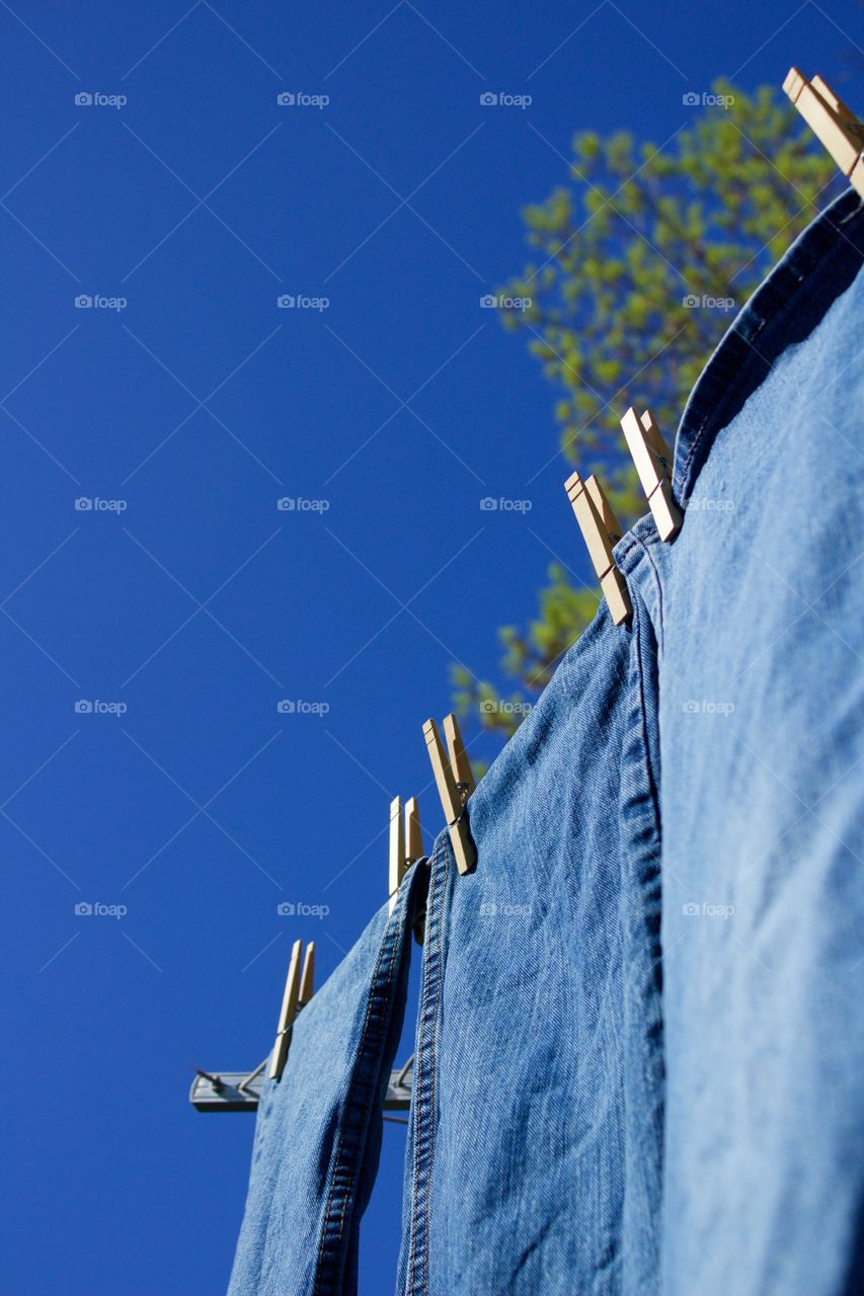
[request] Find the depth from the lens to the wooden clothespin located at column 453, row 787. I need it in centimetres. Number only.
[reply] 88.0
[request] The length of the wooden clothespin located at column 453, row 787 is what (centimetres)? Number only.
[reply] 7.6
